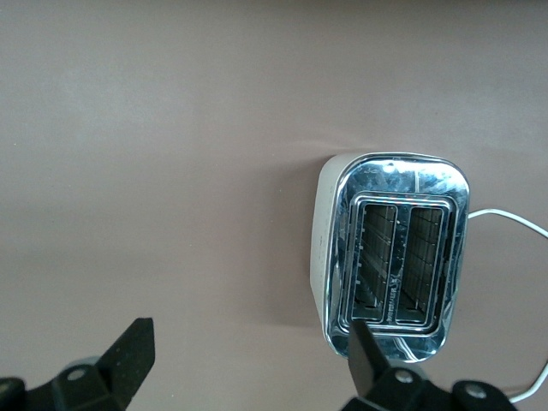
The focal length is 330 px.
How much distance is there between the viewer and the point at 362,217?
14.28 inches

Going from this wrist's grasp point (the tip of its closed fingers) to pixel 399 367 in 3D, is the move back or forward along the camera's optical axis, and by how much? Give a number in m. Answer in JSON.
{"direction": "back", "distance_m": 0.055}

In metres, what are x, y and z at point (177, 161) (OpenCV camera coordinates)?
(-0.158, -0.073, 0.530)

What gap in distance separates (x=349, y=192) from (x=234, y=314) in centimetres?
33.1

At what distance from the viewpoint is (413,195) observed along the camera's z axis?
14.05 inches

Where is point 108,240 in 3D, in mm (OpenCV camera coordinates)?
(-280, 55, 550)

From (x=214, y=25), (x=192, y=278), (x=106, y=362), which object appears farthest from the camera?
(x=192, y=278)

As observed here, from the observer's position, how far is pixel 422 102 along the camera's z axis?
1.695 ft

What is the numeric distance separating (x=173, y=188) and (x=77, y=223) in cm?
17.3

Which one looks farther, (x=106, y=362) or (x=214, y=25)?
(x=214, y=25)

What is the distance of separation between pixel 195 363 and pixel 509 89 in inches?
27.24

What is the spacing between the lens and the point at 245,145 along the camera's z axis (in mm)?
526

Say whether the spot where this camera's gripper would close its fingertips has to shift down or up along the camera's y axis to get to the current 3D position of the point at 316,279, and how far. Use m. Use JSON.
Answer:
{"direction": "down", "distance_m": 0.041}

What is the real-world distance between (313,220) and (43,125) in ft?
1.493

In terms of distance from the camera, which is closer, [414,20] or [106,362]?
[106,362]

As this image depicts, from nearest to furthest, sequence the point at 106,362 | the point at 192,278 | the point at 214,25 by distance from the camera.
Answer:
the point at 106,362
the point at 214,25
the point at 192,278

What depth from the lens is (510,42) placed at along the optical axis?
0.504m

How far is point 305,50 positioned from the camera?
505mm

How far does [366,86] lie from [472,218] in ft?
0.916

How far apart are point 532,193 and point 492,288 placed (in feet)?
0.562

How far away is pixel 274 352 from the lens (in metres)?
0.583

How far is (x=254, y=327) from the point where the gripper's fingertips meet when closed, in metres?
0.439

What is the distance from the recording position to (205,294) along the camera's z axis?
0.565m

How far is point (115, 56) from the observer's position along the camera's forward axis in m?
0.505

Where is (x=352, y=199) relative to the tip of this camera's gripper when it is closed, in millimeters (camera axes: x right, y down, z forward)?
(93, -68, 194)

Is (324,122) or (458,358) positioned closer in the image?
(324,122)

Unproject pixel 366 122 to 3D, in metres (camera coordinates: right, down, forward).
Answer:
(0.142, -0.134, 0.521)
